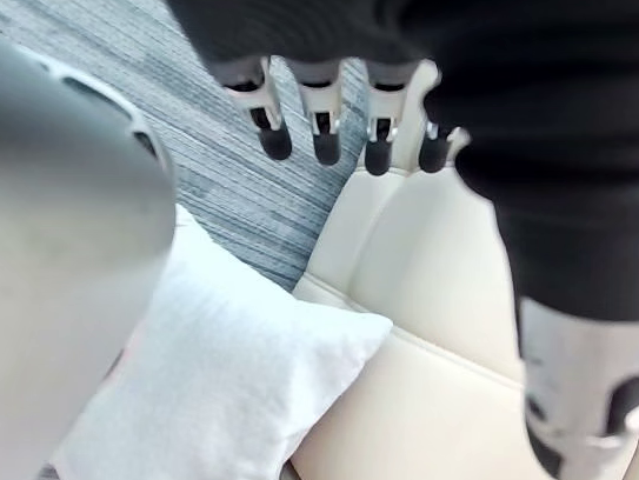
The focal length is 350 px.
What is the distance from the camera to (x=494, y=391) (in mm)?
317

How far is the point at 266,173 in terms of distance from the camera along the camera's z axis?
59.5cm

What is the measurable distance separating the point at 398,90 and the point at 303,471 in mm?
387

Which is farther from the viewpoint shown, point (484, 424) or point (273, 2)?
point (484, 424)

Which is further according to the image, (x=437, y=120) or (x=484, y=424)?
(x=484, y=424)

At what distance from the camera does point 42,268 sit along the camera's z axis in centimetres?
12.0

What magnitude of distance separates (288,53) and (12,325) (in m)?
0.115

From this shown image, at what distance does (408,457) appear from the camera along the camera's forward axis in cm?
31.4

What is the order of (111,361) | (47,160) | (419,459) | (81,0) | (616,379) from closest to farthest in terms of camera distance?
(616,379), (47,160), (111,361), (419,459), (81,0)

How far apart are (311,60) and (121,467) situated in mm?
419

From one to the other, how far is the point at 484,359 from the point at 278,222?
0.398 m

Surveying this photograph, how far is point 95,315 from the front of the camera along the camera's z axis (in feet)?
0.460

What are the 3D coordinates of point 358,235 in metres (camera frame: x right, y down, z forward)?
(0.055, -0.006, 0.498)

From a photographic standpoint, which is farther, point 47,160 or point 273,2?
point 47,160

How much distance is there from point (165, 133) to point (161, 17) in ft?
0.512

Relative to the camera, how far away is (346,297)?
1.500ft

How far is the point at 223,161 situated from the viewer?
1.858ft

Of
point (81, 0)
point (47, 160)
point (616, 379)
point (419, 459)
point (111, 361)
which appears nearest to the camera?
point (616, 379)

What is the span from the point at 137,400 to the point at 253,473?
0.476 feet

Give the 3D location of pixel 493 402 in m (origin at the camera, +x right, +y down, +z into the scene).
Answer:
(0.161, 0.150, 0.318)

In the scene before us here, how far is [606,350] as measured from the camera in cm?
5.5

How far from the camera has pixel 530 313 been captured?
2.42 inches

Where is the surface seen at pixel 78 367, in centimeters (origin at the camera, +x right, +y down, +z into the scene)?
(-8.9, 4.7, 14.1)
